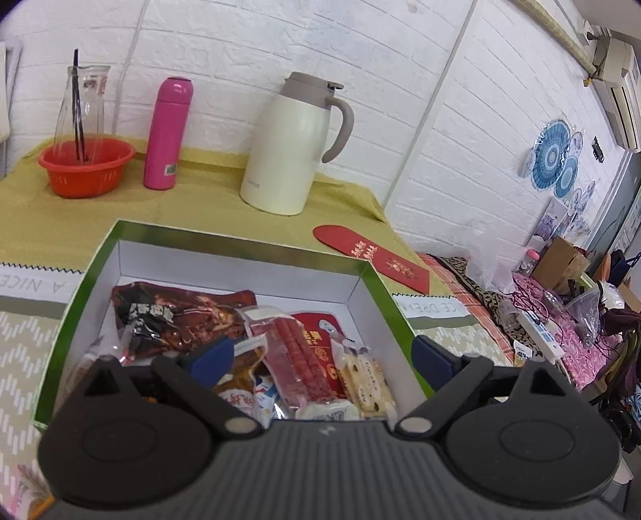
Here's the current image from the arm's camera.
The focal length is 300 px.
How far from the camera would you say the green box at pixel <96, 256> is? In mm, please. Roughly 183 millimeters.
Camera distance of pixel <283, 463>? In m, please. I'd say 0.047 meters.
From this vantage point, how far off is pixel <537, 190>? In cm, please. Estimated at 96.3 centimeters.
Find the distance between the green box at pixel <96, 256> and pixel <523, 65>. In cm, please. Somewhere around 107.1 centimeters.
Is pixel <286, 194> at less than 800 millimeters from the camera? yes
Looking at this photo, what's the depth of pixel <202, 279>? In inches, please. Roughly 11.4 inches.
